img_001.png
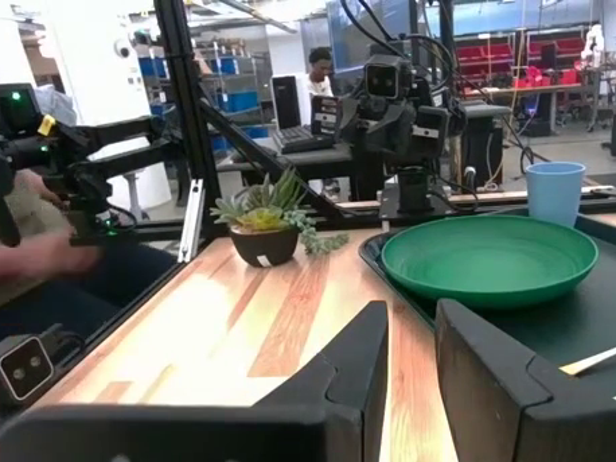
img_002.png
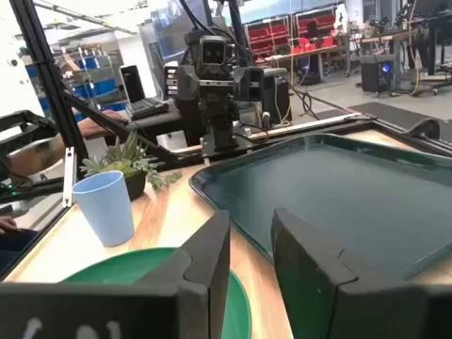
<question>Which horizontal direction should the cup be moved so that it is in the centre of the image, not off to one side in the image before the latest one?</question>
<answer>left</answer>
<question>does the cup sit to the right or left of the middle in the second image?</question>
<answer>left</answer>
